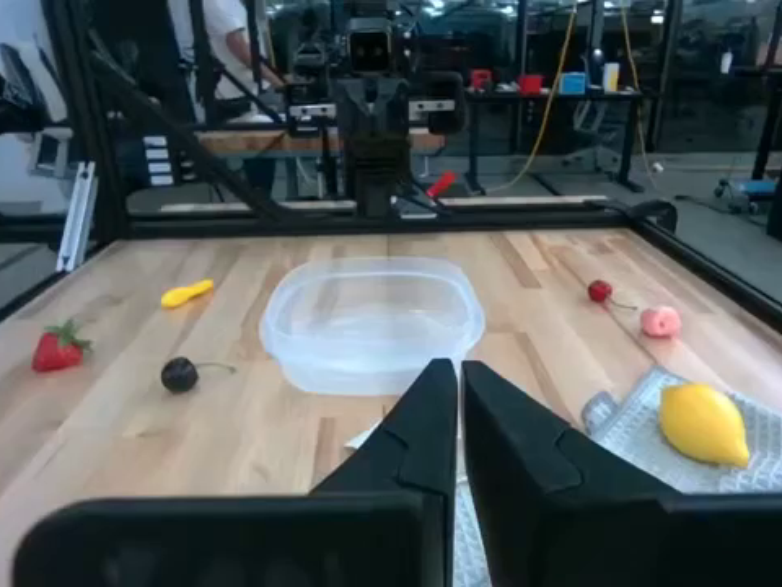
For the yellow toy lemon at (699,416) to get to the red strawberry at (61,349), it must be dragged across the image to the left.
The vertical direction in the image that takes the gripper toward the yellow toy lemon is down.
